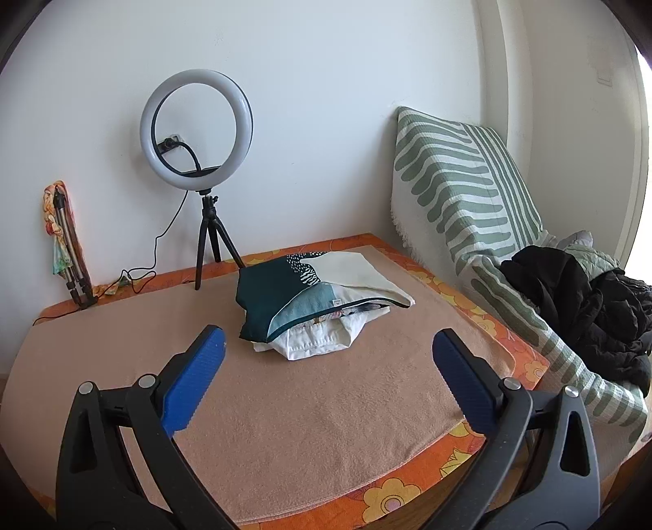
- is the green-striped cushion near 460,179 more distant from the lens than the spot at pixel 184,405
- yes
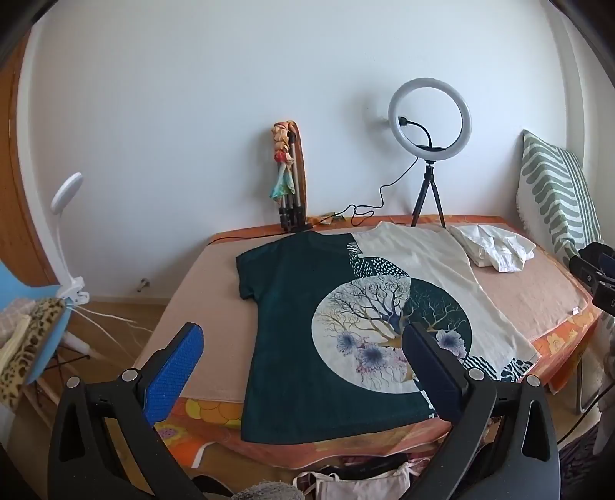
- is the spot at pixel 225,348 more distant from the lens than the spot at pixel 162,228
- no
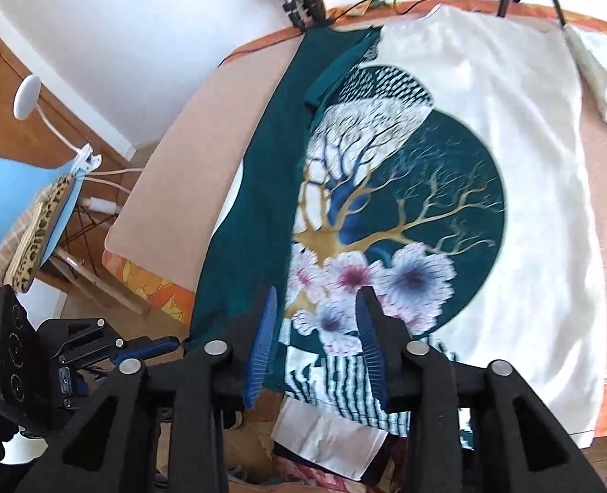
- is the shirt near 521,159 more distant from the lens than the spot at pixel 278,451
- no
